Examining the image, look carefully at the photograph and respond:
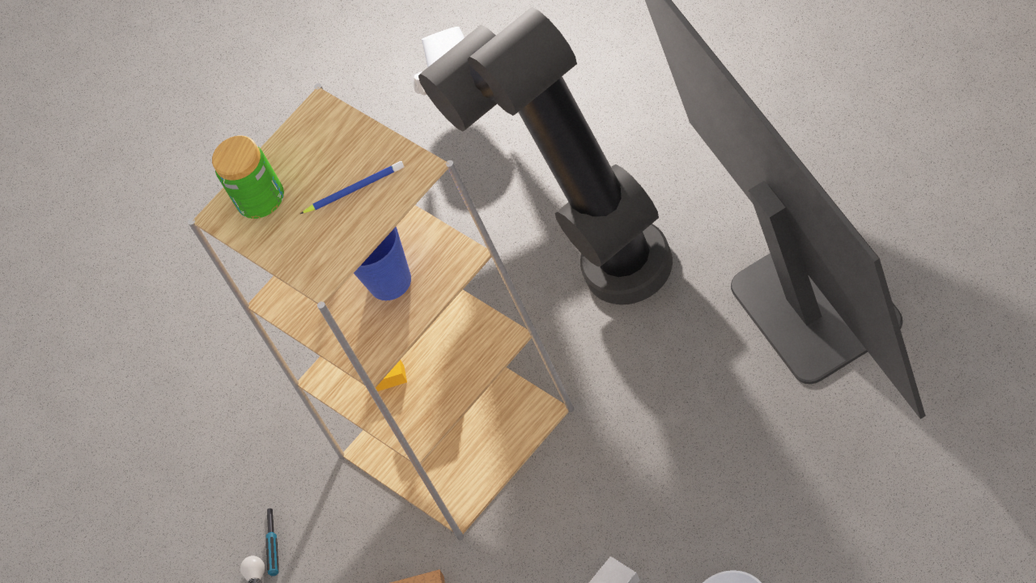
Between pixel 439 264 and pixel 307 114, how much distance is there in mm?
259

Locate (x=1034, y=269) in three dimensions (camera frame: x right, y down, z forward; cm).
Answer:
(70.7, -3.0, 384.1)

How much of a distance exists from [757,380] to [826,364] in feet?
0.322

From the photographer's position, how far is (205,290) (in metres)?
4.206

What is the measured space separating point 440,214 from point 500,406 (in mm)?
362

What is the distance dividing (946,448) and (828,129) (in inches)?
22.33

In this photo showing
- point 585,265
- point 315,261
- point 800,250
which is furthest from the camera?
point 585,265

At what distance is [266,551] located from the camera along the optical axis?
3.907m

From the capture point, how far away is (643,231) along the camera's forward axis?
400.6 centimetres

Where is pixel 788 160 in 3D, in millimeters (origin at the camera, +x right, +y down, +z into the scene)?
(335, -162, 3469)

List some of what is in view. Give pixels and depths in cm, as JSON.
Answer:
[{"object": "jar", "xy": [248, 176], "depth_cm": 340.0}, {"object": "screwdriver", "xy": [271, 546], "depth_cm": 390.7}]

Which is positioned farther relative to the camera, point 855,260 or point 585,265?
point 585,265

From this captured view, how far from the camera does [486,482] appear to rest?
3.884m

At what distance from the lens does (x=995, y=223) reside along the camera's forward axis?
3.898m

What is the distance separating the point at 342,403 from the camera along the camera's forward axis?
377.5cm

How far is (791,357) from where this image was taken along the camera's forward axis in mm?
3856

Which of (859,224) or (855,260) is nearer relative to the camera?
(855,260)

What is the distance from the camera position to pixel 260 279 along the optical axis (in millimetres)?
4189
